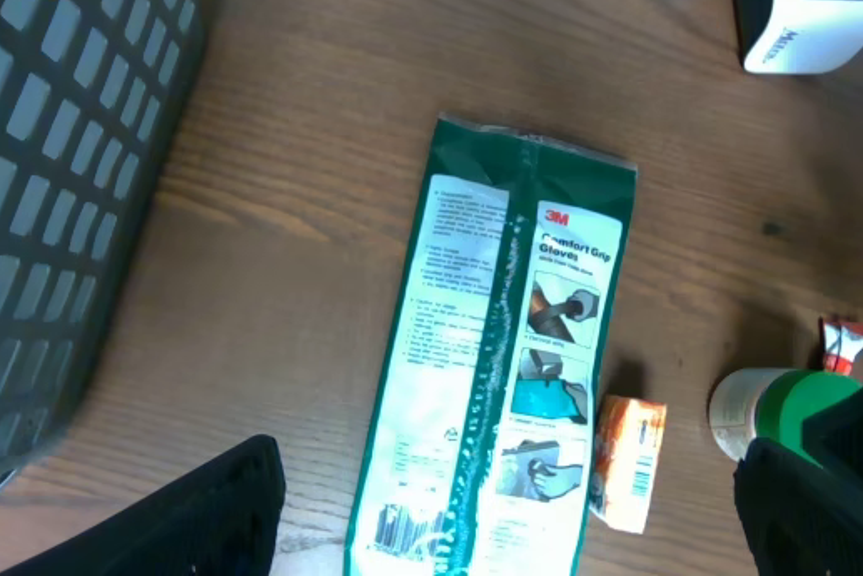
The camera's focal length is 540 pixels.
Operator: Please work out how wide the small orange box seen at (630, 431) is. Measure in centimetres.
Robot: 3.6 cm.
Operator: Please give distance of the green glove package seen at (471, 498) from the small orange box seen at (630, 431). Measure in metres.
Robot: 0.100 m.
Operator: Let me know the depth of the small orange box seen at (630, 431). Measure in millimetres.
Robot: 321 mm.
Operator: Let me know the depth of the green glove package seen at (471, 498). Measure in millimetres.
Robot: 311 mm.
